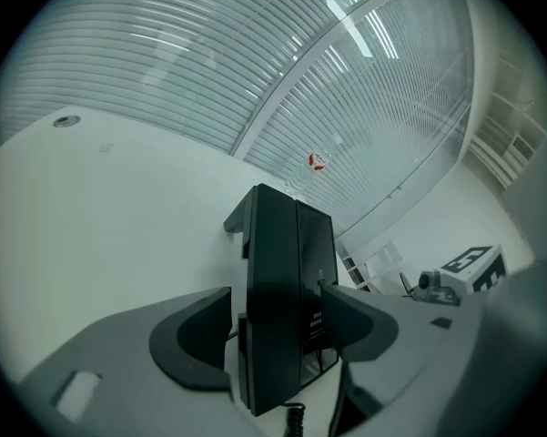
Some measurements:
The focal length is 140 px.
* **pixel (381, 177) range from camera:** 687 mm
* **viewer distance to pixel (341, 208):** 810 mm
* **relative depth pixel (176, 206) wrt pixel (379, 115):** -210 mm
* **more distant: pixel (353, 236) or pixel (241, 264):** pixel (353, 236)
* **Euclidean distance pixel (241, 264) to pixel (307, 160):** 331 mm
